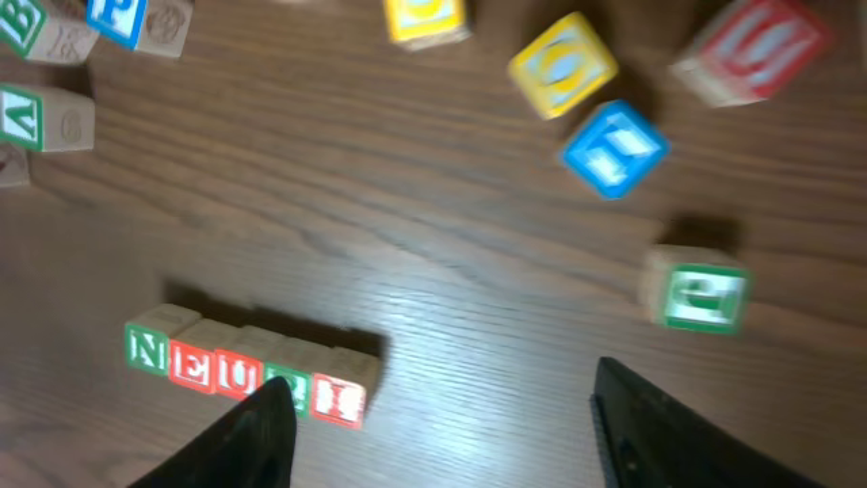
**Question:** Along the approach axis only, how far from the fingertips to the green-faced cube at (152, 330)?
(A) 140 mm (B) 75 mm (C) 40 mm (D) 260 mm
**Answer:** (A)

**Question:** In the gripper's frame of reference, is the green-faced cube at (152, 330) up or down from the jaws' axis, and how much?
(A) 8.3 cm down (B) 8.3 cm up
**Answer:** (A)

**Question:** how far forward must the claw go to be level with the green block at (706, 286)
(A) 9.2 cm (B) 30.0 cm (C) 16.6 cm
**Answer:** (A)

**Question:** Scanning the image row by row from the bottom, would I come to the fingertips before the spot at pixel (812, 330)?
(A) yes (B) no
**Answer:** (A)

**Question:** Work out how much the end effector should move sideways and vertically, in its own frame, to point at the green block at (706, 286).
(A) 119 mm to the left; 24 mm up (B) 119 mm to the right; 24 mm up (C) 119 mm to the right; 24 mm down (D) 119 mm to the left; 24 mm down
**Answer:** (C)

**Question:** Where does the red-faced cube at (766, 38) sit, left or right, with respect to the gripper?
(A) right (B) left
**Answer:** (A)

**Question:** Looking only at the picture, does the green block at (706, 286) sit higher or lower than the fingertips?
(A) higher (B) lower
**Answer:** (A)

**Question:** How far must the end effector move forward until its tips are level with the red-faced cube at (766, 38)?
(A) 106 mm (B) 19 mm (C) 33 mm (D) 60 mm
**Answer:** (A)

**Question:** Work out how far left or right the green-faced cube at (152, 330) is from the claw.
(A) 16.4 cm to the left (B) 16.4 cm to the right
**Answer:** (A)

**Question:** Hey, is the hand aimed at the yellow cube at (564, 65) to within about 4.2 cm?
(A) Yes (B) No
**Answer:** (B)

